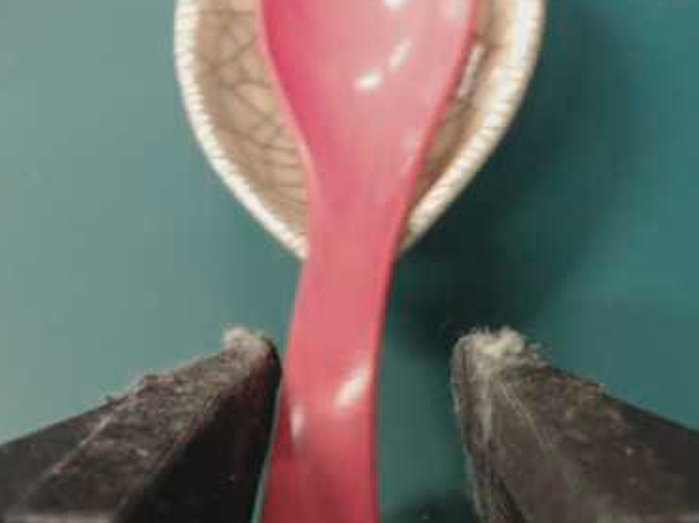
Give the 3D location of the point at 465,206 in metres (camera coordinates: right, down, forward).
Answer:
(0.021, -0.010, 0.220)

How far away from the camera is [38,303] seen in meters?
0.22

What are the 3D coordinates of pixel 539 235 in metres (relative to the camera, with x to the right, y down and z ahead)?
(0.033, -0.005, 0.214)

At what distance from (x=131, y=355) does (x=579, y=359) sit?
7.6 cm

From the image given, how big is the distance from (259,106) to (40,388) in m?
0.06

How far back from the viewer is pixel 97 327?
0.21 metres

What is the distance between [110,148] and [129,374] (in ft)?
0.17

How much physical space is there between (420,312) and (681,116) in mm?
62

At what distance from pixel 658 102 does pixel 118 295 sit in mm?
104

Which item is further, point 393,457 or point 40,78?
point 40,78

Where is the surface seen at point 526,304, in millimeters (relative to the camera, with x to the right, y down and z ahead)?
(30, 7, 206)

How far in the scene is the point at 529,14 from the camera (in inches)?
7.87

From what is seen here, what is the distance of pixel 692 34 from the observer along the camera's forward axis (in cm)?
23.5

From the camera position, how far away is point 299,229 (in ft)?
0.62

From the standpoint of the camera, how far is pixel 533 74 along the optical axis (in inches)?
9.25

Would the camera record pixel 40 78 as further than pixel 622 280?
Yes

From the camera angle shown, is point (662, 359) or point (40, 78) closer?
point (662, 359)

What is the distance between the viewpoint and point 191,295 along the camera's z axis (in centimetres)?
21.6

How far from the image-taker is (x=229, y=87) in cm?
20.7

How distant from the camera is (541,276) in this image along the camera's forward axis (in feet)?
0.68

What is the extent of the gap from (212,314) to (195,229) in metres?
0.02
